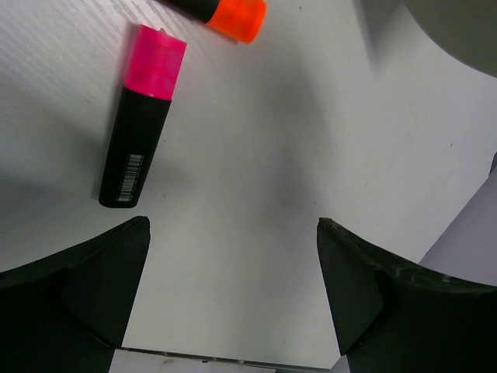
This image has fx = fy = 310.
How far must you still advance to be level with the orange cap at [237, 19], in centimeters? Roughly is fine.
10 centimeters
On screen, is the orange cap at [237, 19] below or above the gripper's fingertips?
above
